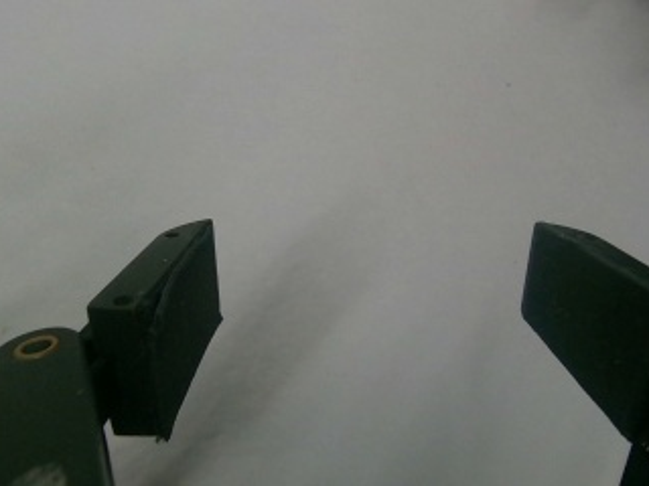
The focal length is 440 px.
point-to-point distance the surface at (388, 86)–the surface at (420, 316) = 10.6cm.
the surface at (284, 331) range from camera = 14.5cm.
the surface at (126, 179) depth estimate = 15.3cm.
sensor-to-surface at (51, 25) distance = 17.0cm.
